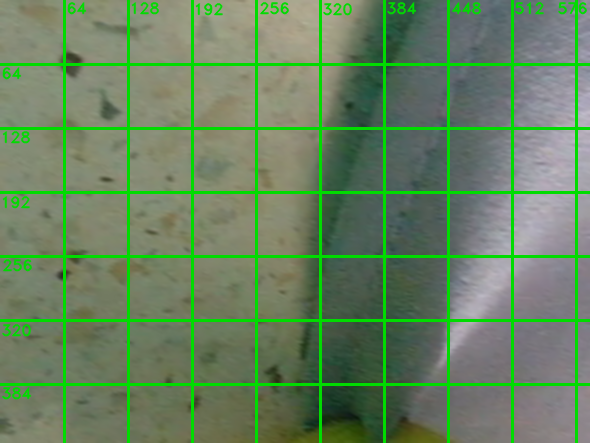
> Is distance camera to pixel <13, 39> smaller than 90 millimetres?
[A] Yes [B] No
[A] Yes
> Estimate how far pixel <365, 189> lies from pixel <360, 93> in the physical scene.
10 millimetres
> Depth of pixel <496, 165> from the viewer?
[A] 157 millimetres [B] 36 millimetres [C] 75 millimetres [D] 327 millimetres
[C] 75 millimetres
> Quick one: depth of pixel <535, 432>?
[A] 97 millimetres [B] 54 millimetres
[A] 97 millimetres
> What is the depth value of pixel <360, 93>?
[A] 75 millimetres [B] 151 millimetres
[A] 75 millimetres
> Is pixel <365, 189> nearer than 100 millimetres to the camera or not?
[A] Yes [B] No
[A] Yes
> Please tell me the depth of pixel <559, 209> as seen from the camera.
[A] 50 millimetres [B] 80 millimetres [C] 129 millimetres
[B] 80 millimetres
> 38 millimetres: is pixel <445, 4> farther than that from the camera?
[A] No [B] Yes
[B] Yes
